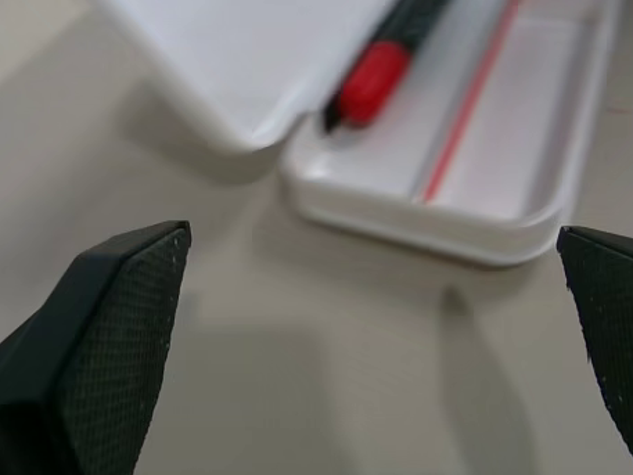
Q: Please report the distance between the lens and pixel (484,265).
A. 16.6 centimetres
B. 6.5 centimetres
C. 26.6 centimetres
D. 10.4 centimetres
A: A
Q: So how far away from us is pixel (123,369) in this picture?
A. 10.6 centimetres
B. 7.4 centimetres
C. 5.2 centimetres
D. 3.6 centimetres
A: B
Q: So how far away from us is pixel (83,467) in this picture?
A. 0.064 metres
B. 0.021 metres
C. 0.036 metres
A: A
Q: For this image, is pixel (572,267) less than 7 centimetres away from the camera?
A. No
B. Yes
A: A
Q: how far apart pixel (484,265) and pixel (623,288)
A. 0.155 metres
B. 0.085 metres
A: B
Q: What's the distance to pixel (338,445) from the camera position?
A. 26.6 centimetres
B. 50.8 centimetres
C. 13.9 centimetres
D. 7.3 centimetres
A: C
